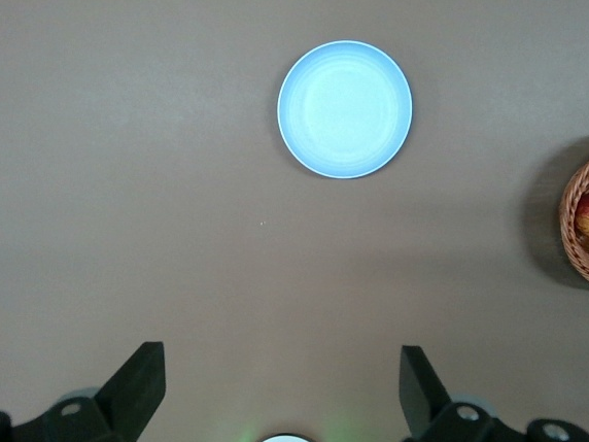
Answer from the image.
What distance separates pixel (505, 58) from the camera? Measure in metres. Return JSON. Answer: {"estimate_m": 0.580}
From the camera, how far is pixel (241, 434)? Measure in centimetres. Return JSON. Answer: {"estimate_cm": 72.7}
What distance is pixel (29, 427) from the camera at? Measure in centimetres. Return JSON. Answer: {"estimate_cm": 10.7}
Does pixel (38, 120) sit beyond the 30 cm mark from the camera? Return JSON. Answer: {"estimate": true}
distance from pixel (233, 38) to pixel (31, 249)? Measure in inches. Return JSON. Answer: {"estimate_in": 19.1}
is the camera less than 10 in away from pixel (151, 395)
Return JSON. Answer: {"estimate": true}
